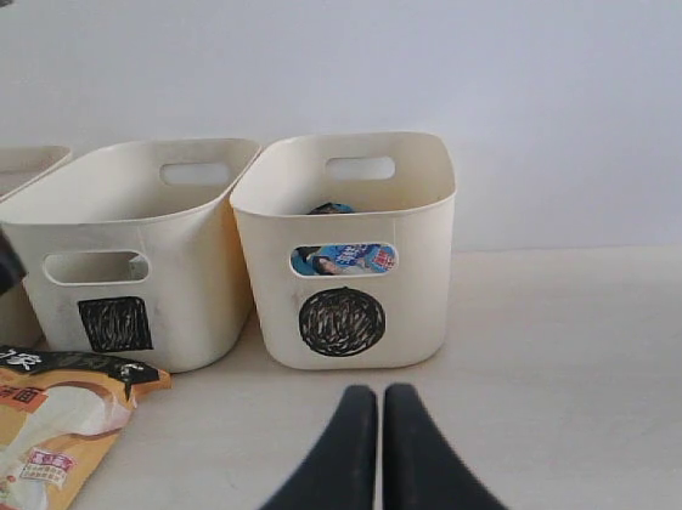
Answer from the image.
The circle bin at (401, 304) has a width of 6.4 inches.
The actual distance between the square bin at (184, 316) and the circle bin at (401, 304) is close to 6.9 inches.
